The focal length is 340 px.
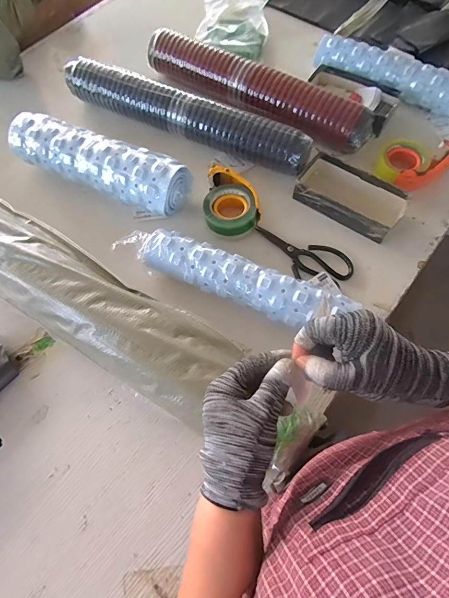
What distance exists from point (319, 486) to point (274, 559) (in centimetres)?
7.6

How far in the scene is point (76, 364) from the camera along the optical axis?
24.53 inches

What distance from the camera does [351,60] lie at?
87.0 cm

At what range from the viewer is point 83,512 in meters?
0.53

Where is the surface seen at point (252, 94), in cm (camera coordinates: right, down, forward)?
(6.7, -49.8, 83.5)

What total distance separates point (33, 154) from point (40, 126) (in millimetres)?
61

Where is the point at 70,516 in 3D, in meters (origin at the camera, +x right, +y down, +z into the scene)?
(-0.233, 0.331, 0.521)

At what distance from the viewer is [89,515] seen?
524 millimetres

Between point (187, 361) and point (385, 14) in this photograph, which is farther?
point (385, 14)

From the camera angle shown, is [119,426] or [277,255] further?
[277,255]

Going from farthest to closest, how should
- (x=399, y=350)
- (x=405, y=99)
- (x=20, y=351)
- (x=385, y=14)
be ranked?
(x=385, y=14), (x=405, y=99), (x=20, y=351), (x=399, y=350)

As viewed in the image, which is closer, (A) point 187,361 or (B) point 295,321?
(A) point 187,361

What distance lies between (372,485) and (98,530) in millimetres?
436

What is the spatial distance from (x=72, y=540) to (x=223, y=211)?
24.82 inches

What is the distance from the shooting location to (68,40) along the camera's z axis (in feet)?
3.66

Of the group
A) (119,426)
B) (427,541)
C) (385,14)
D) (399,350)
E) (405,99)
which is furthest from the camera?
(385,14)

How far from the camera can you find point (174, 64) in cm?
88.0

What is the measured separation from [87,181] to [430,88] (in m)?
0.83

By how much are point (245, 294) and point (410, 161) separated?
0.51 meters

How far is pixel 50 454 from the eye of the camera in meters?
0.56

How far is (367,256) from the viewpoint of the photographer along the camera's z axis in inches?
27.74

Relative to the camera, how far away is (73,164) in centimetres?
71.5

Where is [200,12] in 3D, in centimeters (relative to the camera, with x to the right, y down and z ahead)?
(-7.4, -89.4, 107.3)
